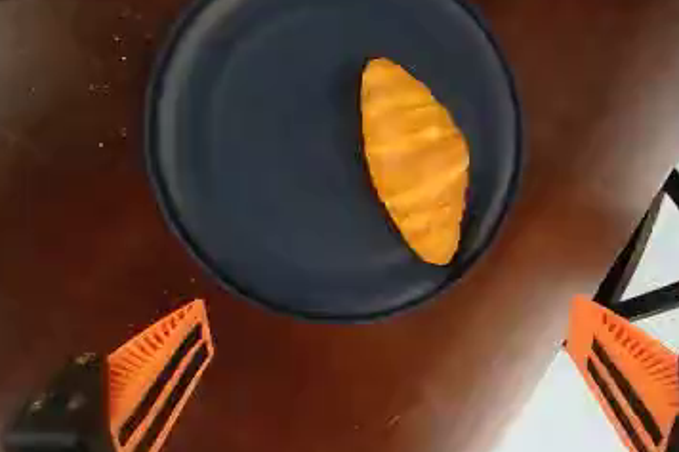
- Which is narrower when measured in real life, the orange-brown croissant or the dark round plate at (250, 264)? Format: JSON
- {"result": "orange-brown croissant"}
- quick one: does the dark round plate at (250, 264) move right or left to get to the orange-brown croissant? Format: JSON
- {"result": "right"}
